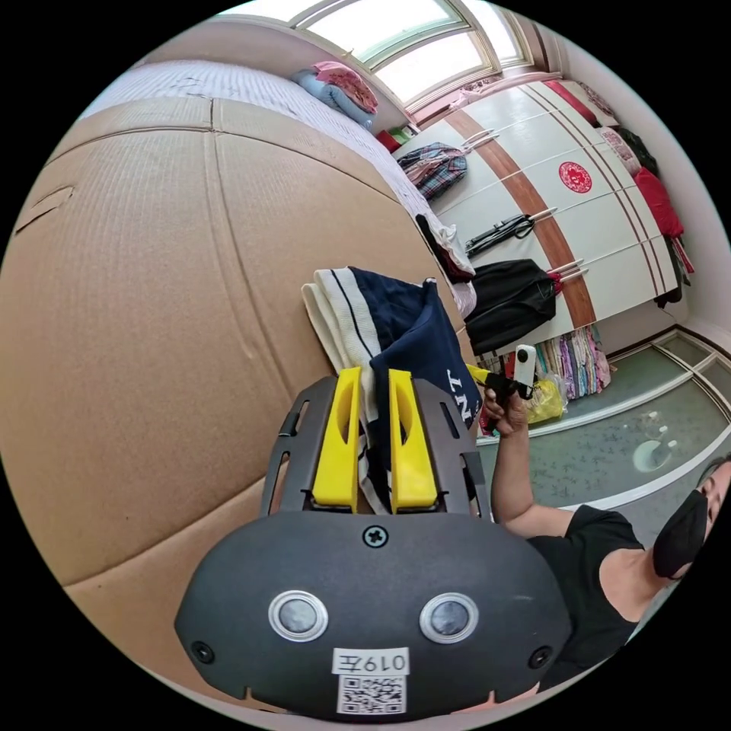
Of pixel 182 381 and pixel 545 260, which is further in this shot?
pixel 545 260

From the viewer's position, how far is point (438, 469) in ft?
0.231

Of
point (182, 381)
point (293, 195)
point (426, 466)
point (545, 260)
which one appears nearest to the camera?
point (426, 466)

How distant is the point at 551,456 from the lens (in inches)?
49.64

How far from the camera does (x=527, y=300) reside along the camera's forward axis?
146.9 centimetres

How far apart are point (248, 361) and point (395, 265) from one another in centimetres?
37.9

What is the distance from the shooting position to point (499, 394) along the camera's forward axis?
1.429 feet

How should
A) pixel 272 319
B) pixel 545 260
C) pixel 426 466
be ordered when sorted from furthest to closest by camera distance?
pixel 545 260 → pixel 272 319 → pixel 426 466

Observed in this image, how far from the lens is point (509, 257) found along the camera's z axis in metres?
1.561

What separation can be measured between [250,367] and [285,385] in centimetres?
3.6

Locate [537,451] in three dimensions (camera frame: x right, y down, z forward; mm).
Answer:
(1423, 671, 1422)

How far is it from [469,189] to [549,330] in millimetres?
1571

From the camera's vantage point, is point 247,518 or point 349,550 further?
point 247,518

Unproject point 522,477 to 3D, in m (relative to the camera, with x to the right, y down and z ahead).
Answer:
(0.392, 0.269, 0.429)

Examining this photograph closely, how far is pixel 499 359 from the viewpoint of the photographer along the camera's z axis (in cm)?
188.6

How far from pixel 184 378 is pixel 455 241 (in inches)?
46.06

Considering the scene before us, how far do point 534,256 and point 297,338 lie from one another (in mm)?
2212

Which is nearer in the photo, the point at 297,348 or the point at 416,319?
the point at 297,348

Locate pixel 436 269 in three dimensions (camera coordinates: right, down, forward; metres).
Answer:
(0.226, -0.350, 0.661)

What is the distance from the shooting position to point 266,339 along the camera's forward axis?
18.2cm

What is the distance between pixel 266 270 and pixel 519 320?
1982 mm

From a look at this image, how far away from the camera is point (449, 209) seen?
1728 millimetres

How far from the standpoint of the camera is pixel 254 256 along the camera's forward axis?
7.50 inches
